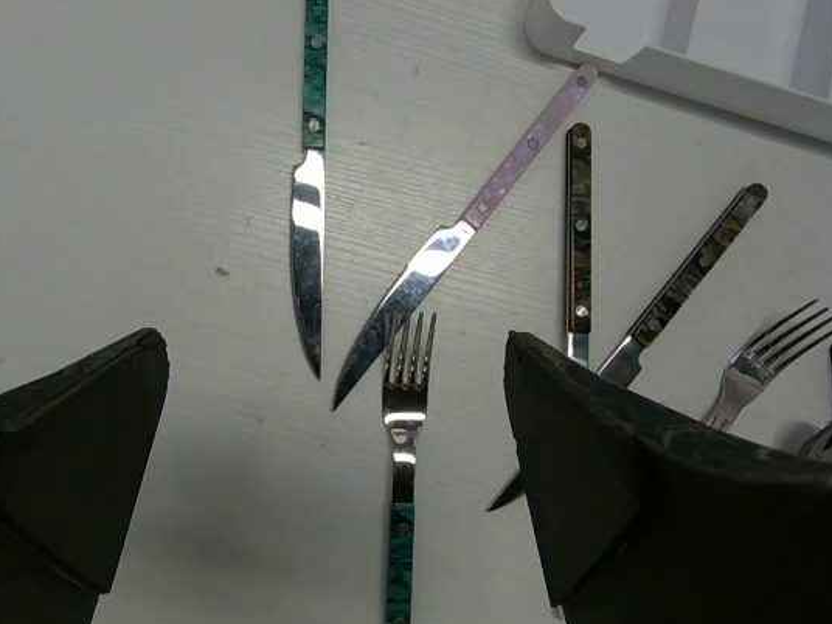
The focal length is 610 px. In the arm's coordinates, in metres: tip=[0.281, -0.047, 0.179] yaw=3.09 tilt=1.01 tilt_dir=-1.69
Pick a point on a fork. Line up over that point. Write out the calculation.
Fork: at (772, 351)
Spot straight below the gripper: (309, 348)
Offset right in the picture: about 0.257 m
Offset up in the picture: about 0.000 m
Picture right, in the arm's axes = (cos(yaw), sin(yaw)) = (cos(3.09), sin(3.09)) = (-0.999, 0.052)
Picture up, in the arm's axes = (-sin(yaw), cos(yaw)) = (-0.052, -0.999)
Move = offset right * picture right + offset up * picture up = 0.257 * (-0.999, 0.052) + 0.000 * (-0.052, -0.999) = (-0.257, 0.013) m
New position = tip + move = (0.281, -0.047) + (-0.257, 0.013) = (0.024, -0.034) m
Length of the move = sqrt((-0.257)^2 + 0.013^2) = 0.257 m
Already lined up (within 0.02 m)? 0.257 >= 0.02, so no
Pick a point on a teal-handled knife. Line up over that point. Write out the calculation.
Teal-handled knife: at (309, 173)
Spot straight below the gripper: (309, 348)
Offset right in the picture: about -0.002 m
Offset up in the picture: about 0.093 m
Picture right, in the arm's axes = (cos(yaw), sin(yaw)) = (cos(3.09), sin(3.09)) = (-0.999, 0.052)
Picture up, in the arm's axes = (-sin(yaw), cos(yaw)) = (-0.052, -0.999)
Move = offset right * picture right + offset up * picture up = -0.002 * (-0.999, 0.052) + 0.093 * (-0.052, -0.999) = (-0.003, -0.093) m
New position = tip + move = (0.281, -0.047) + (-0.003, -0.093) = (0.278, -0.140) m
Length of the move = sqrt((-0.003)^2 + (-0.093)^2) = 0.093 m
Already lined up (within 0.02 m)? 0.093 >= 0.02, so no
